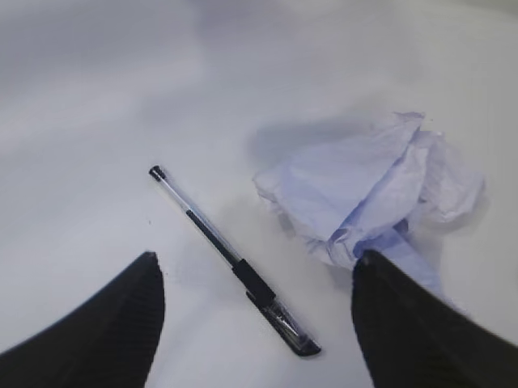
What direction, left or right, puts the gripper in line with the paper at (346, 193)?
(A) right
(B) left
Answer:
A
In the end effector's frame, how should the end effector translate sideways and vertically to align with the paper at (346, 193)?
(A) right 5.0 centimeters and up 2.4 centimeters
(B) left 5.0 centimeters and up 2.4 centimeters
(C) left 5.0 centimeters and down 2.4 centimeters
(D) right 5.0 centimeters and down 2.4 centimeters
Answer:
D
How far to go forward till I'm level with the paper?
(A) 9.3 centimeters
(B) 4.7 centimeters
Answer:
A
